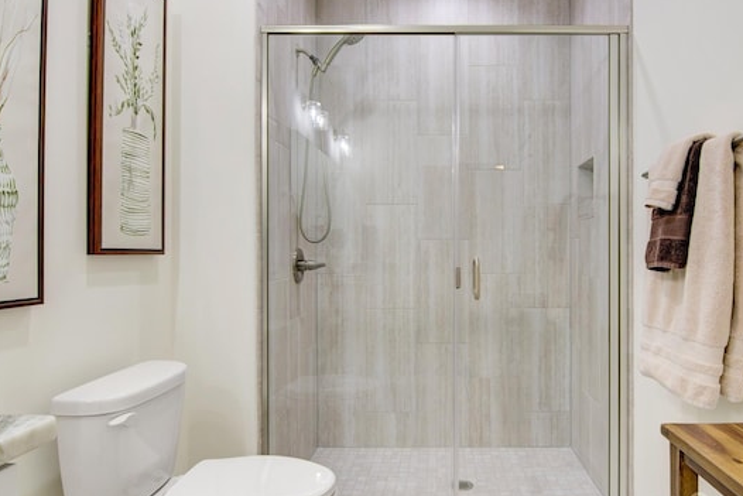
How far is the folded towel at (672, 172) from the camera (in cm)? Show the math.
Edges: (693, 135), (651, 208)
Physical size ≈ 23.0 cm
Apparent size = √((693 - 651)² + (208 - 135)²) = 84 px
Focal length ≈ 510 px
Distance from the camera = focal length × physical size / apparent size = 510 × 23.0 / 84 = 139.6 cm
